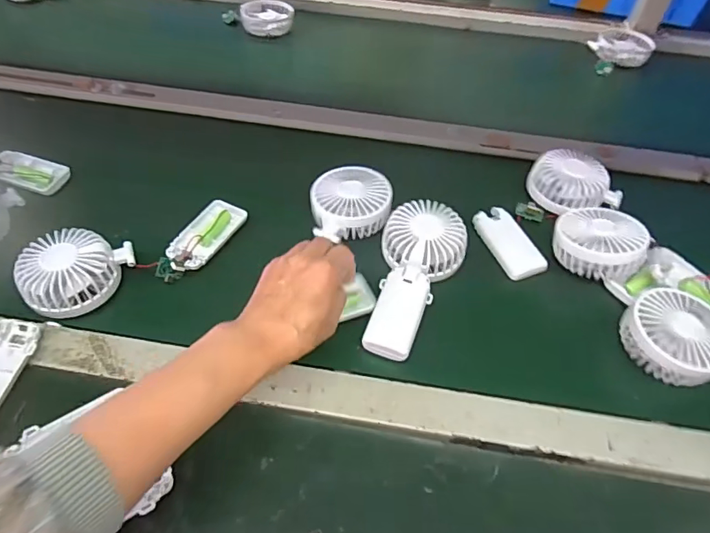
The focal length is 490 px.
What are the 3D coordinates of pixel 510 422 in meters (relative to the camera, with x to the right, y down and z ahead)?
(0.132, 0.132, 0.425)

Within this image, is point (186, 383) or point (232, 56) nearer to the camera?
point (186, 383)

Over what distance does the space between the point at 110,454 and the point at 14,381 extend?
21.2 cm

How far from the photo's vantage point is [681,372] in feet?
1.425

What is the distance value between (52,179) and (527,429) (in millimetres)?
568

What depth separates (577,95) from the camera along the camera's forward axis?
2.933ft

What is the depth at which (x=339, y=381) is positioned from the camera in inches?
17.22

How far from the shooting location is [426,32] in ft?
2.999

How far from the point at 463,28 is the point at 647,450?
30.46 inches

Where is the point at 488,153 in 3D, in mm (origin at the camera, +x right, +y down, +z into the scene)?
(179, -153, 662)

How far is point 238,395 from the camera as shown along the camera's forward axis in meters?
0.333

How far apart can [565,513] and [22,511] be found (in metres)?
0.366

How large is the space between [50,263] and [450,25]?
788 mm

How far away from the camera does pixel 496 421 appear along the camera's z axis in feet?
1.396

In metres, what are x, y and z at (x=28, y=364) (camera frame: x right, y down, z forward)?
(-0.282, 0.085, 0.420)

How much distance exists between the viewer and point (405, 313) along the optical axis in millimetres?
469

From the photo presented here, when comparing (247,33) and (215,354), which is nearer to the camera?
(215,354)

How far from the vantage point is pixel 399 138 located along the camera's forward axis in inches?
27.15

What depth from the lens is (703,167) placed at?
65.4 centimetres

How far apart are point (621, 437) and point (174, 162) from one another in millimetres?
608

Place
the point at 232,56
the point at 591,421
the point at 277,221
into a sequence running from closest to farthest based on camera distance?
1. the point at 591,421
2. the point at 277,221
3. the point at 232,56

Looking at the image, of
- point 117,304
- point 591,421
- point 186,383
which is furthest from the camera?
point 117,304

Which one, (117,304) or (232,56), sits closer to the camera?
(117,304)
